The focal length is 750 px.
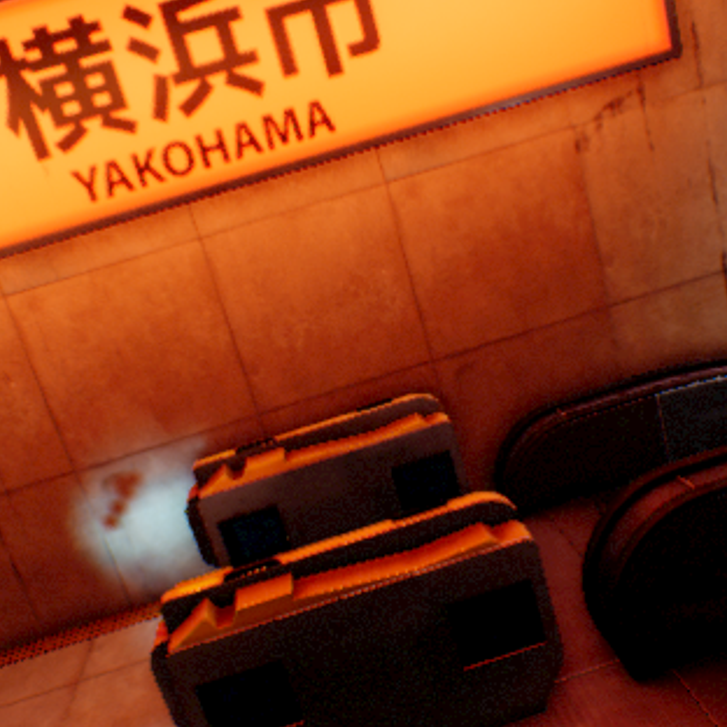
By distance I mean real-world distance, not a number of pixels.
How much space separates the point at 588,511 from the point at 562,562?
2.12 ft

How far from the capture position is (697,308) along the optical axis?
6.30 m

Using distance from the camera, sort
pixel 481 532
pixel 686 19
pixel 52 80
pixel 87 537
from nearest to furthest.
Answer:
pixel 481 532, pixel 52 80, pixel 686 19, pixel 87 537

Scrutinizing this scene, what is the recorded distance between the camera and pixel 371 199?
5.72 metres

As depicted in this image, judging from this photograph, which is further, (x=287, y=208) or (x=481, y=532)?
(x=287, y=208)

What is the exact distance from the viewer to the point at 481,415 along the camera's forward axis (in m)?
6.31

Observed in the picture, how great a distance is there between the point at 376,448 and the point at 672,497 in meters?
2.19

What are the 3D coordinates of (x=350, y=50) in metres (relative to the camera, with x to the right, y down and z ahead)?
(-0.09, -2.24, 5.23)

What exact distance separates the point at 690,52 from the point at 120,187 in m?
4.45

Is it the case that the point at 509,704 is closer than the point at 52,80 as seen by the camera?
Yes

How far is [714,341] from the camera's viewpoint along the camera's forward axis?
6.40 m

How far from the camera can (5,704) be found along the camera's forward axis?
5.58 metres

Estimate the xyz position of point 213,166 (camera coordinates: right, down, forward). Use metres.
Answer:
(-1.09, -1.43, 5.32)

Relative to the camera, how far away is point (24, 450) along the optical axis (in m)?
5.90

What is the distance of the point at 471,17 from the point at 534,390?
2.97m

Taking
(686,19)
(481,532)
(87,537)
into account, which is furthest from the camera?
(87,537)

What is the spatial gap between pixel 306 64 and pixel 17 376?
322cm

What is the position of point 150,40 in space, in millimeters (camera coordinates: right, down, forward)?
(-1470, -2233, 5051)

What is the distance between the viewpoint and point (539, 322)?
6.16m

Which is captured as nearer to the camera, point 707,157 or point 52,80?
point 52,80

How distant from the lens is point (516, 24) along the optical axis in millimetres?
5326

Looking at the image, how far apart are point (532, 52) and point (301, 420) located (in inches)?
131

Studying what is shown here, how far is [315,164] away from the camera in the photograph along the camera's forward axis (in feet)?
17.8
